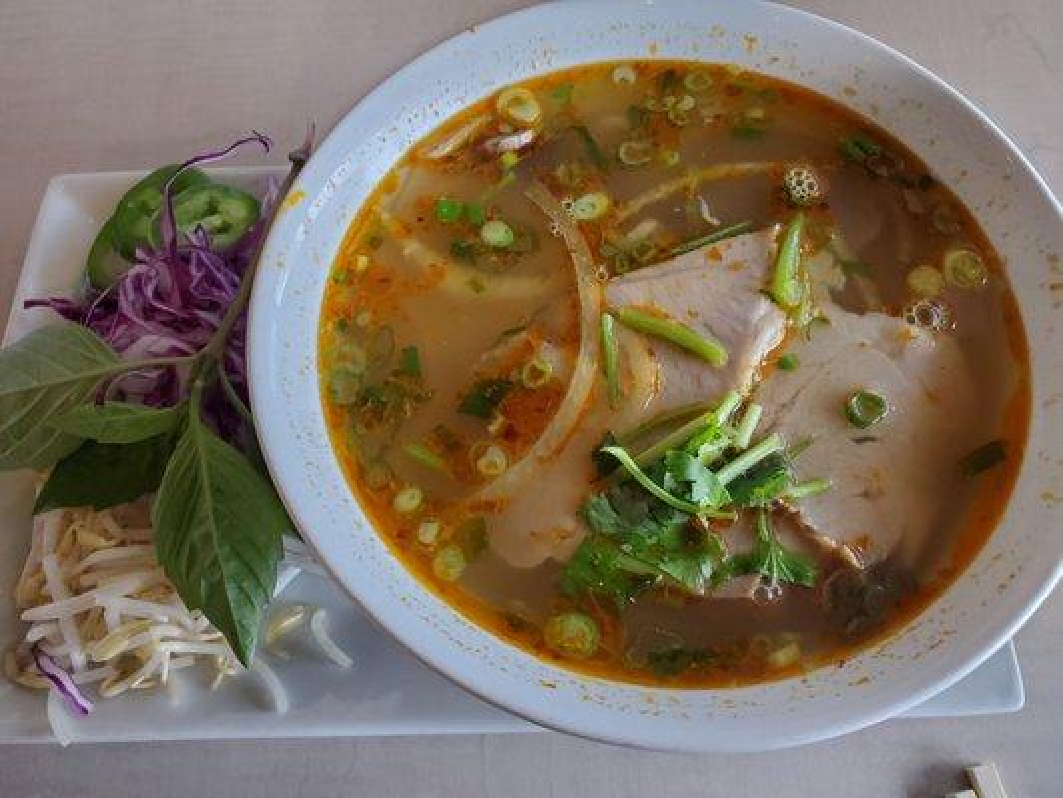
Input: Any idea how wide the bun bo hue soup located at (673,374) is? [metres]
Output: 0.177
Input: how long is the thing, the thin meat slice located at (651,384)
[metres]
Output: 0.104
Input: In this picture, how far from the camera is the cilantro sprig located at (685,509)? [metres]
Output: 0.364
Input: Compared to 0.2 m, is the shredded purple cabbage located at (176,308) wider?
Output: No
